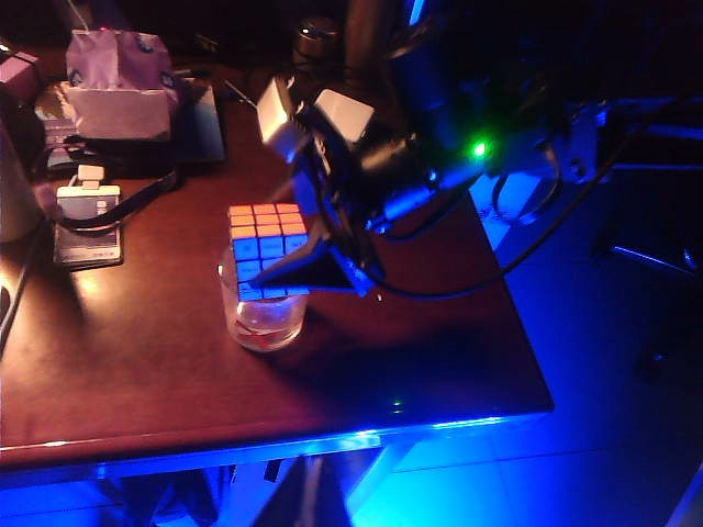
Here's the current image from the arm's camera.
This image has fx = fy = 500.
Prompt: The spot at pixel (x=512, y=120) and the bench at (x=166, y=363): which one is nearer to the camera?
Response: The spot at pixel (x=512, y=120)

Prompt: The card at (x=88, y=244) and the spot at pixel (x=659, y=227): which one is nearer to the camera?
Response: The card at (x=88, y=244)

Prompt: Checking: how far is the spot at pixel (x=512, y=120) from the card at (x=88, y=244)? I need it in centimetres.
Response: 42.8 cm

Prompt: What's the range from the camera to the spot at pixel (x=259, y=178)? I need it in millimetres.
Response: 618 mm

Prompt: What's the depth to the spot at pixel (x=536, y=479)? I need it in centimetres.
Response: 124.6 cm

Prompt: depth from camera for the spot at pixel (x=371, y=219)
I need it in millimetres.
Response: 375 mm

